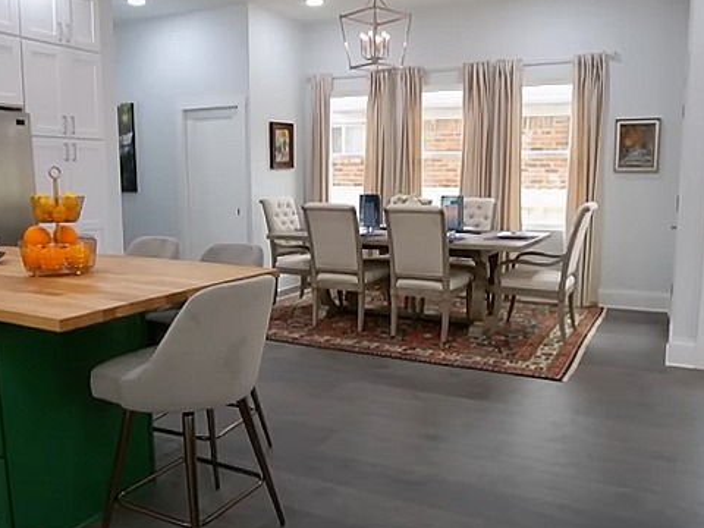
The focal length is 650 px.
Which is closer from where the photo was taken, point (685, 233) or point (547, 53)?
point (685, 233)

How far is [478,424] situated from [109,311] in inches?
82.7

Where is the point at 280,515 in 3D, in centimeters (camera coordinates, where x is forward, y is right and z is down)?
(234, -26, 90)

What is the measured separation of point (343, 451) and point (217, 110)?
448cm

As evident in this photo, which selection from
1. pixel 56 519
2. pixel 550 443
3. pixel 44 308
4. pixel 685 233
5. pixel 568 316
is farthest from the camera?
pixel 568 316

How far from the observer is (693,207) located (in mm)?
4241

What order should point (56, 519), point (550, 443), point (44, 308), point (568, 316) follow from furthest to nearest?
point (568, 316) → point (550, 443) → point (56, 519) → point (44, 308)

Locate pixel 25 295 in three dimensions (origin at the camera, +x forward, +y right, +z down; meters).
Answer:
(1.98, -1.03, 0.10)

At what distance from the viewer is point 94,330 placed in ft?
7.40

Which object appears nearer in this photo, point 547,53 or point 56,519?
point 56,519

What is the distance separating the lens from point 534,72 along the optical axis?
6180 mm

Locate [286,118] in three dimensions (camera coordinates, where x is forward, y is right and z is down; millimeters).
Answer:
(6907, -710, -1576)

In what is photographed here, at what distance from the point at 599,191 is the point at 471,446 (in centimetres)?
381

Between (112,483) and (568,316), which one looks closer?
(112,483)

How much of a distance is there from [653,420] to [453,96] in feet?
13.7

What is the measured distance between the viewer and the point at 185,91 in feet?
21.6

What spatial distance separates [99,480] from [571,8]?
5.65m

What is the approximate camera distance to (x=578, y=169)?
20.0 ft

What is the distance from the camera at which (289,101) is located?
6.94 m

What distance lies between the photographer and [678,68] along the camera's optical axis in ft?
18.8

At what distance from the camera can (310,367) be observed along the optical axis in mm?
4206

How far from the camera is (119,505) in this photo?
84.9 inches

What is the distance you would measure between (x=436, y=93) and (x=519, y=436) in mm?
4365
